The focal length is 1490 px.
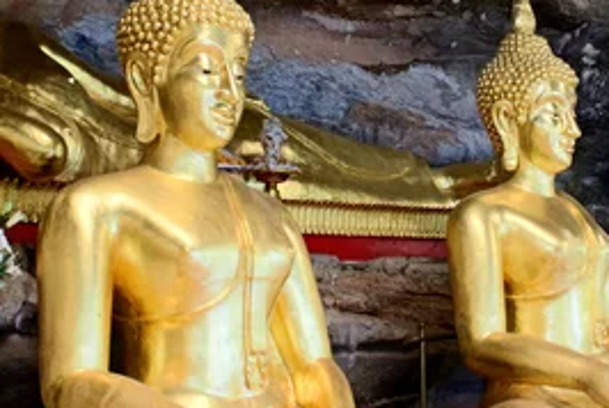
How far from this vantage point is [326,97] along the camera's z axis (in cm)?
633

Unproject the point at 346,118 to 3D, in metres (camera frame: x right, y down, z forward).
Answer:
(0.18, -0.37, 6.38)

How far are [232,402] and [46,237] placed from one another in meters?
0.59

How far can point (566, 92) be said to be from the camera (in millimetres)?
5136

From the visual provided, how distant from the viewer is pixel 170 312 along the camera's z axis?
3616 mm

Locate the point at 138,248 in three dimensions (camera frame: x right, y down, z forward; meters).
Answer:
(-0.39, 0.11, 3.58)

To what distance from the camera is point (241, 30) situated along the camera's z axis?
381 cm

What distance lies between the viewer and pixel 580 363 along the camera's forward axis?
4.39 metres

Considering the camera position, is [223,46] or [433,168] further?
[433,168]

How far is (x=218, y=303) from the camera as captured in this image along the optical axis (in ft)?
11.9

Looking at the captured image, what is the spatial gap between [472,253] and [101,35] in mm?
1680

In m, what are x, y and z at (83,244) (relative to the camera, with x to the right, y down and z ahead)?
(-0.51, 0.09, 3.49)

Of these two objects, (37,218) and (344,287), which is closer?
(37,218)

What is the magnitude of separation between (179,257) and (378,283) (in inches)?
89.2

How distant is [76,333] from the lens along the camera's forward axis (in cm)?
339

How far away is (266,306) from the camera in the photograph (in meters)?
3.73

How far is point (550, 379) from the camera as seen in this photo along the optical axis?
4.44 meters

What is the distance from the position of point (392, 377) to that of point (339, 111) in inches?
46.5

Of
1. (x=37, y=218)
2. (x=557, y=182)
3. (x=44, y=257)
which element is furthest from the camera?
(x=557, y=182)

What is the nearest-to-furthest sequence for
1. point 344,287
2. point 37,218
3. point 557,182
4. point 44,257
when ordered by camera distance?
point 44,257 → point 37,218 → point 344,287 → point 557,182

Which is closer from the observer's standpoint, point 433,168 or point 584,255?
point 584,255

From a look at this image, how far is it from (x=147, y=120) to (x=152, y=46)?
0.19 m

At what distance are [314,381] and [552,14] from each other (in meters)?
3.21
